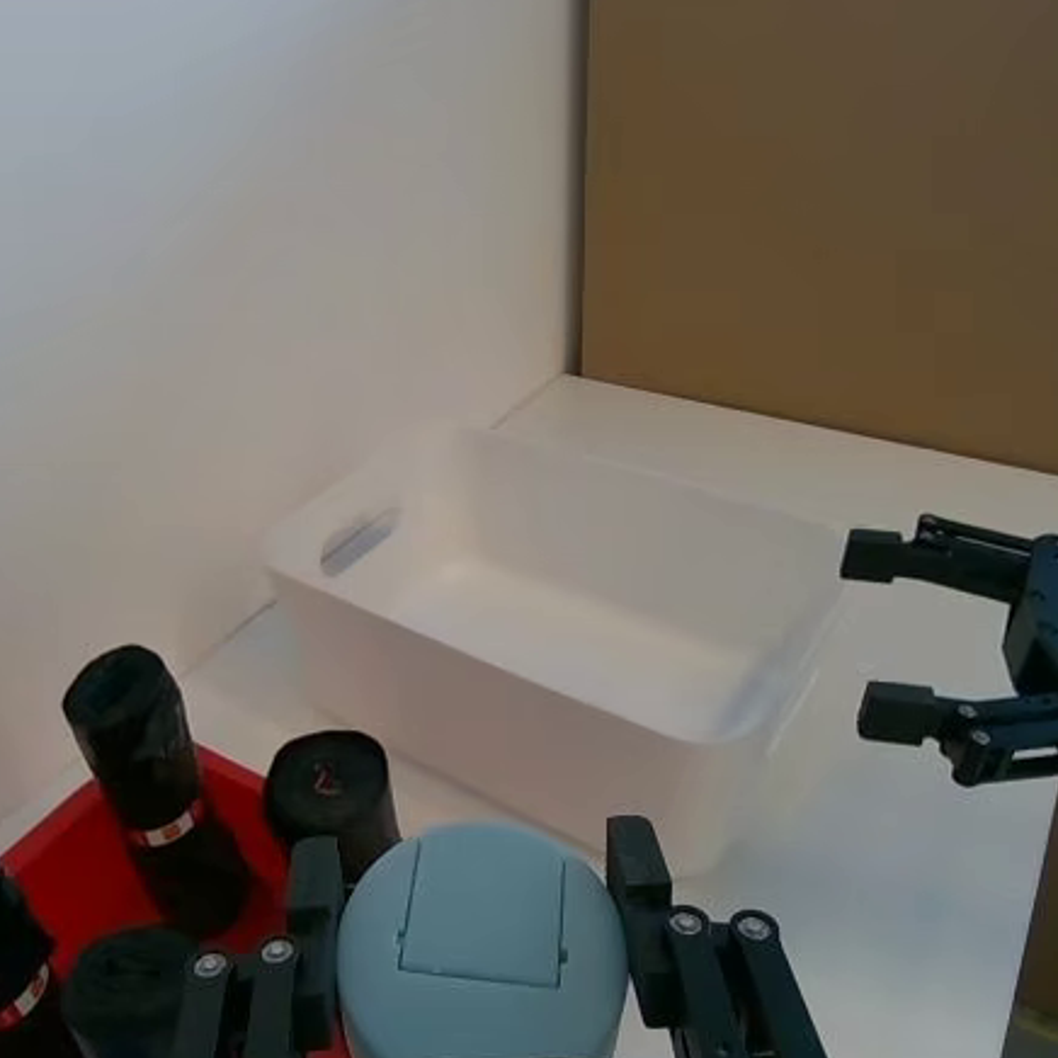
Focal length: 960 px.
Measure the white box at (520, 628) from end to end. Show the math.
True span ≈ 29.9 cm
Endpoints: (268, 549), (786, 712)
Apparent span = √((786 − 268)² + (712 − 549)²) = 543 px
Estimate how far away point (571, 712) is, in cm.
43.7
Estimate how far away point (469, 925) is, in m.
0.17
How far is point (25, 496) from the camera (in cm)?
50.2
